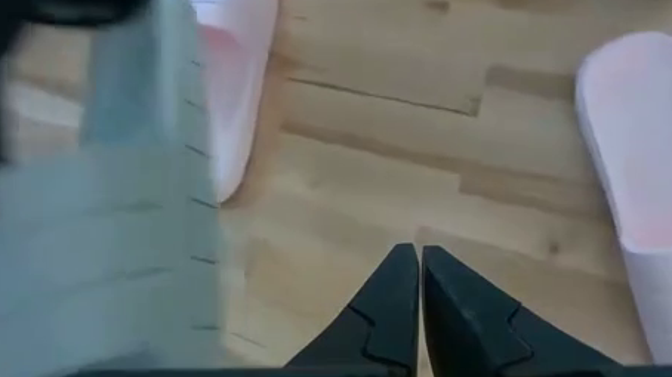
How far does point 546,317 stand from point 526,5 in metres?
0.227

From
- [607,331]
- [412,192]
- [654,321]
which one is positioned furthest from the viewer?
[412,192]

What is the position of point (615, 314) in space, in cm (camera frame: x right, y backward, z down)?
(17.9, -29.2, 8.1)

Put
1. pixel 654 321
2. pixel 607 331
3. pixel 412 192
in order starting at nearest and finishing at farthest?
pixel 654 321, pixel 607 331, pixel 412 192

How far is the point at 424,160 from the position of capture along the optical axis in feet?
1.167

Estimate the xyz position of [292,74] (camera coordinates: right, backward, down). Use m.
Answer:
(-0.036, -0.411, -0.096)

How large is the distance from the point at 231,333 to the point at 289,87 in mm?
204

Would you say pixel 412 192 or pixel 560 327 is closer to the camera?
pixel 560 327

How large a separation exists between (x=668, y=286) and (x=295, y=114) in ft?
0.949

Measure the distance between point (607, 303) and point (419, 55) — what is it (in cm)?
22.4

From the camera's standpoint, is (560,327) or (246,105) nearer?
(560,327)

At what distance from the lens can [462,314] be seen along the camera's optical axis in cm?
7.3

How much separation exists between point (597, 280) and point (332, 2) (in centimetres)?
29.9

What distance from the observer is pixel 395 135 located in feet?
1.206

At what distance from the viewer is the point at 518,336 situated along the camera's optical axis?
6.4cm

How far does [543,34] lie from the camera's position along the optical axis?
0.338 m

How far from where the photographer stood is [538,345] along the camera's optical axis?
0.061 metres

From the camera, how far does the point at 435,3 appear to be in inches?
14.69

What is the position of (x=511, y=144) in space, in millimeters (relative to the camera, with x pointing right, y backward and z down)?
(126, -334, -32)

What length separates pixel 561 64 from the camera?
1.082 feet

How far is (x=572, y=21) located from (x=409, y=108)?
0.134 metres

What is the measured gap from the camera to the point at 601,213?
304mm
